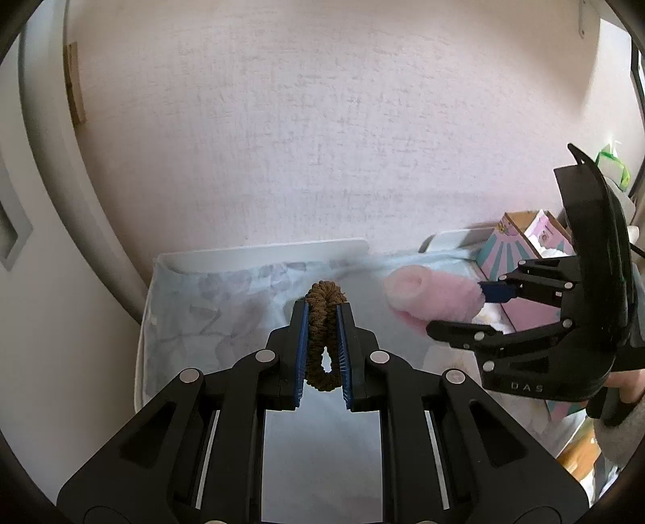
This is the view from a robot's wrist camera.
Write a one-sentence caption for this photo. Two black grippers hold a brown ring-shaped item and a soft pink item above a surface covered with a pale cloth.
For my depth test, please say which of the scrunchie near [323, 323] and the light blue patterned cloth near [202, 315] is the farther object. The light blue patterned cloth.
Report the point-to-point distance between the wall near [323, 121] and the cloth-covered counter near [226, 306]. 0.231 m.
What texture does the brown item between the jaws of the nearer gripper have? It has a bumpy, twisted texture, like braided rope.
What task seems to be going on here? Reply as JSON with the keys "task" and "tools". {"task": "picking up and handling small soft items over a covered surface", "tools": "two black grippers"}
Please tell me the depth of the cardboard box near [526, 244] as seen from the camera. 0.242 m.
